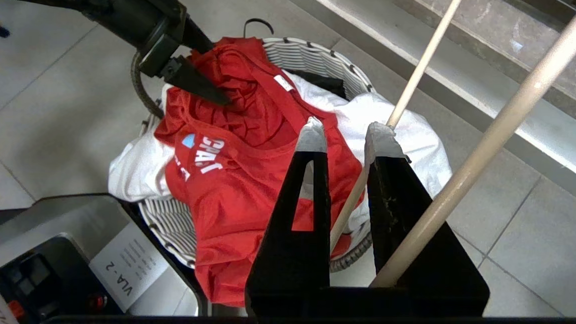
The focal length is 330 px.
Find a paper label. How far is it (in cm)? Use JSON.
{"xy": [129, 264], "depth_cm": 51.0}
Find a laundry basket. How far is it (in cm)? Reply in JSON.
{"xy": [295, 54], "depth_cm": 51.9}
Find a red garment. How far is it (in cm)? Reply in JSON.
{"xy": [233, 140], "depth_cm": 38.5}
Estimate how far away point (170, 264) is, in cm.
50.9
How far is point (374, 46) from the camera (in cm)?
79.9
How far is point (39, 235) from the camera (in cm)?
54.3
